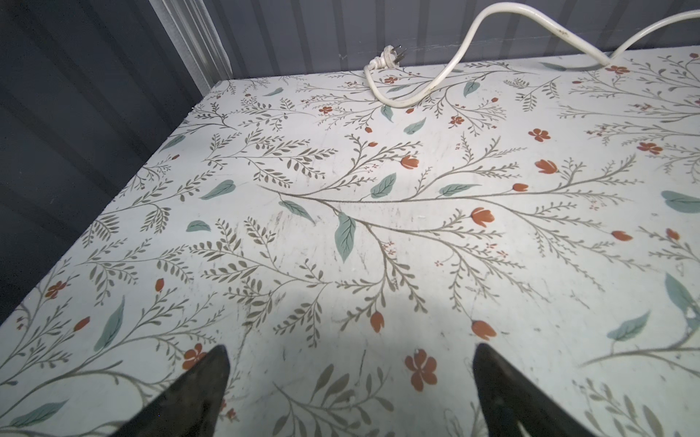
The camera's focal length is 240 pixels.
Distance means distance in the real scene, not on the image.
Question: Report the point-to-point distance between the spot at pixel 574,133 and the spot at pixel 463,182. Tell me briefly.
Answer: Just about 114 mm.

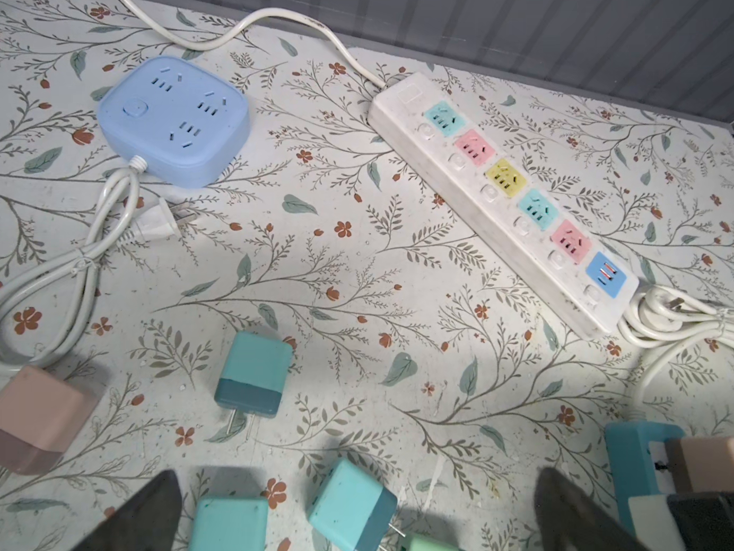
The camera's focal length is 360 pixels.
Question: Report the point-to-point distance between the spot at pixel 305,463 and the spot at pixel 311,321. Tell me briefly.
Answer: Just about 96 mm.

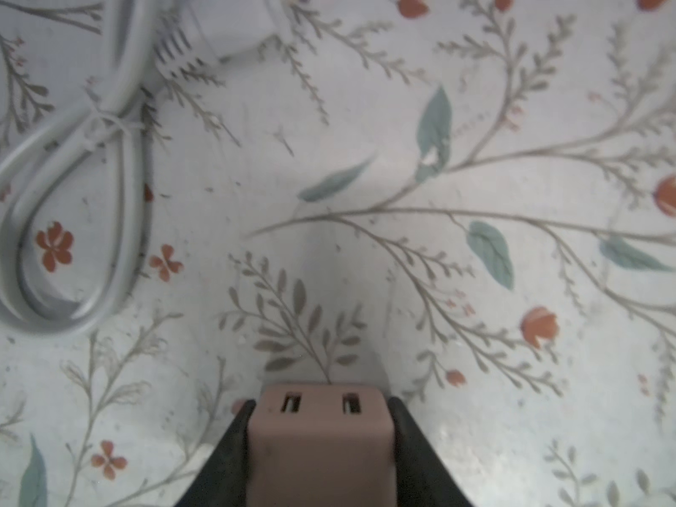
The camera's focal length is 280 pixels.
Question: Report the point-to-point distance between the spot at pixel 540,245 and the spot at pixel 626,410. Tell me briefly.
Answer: Just about 56 mm.

